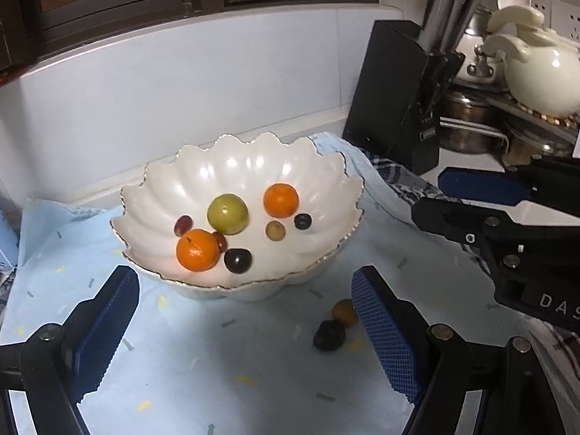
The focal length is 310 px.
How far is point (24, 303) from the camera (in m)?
0.297
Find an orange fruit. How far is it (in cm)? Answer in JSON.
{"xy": [280, 199], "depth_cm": 36.7}
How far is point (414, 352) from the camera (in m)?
0.063
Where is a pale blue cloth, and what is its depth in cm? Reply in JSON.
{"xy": [219, 399], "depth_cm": 20.5}
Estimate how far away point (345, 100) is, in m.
0.545
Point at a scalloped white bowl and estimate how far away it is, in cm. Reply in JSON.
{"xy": [185, 185], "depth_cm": 42.7}
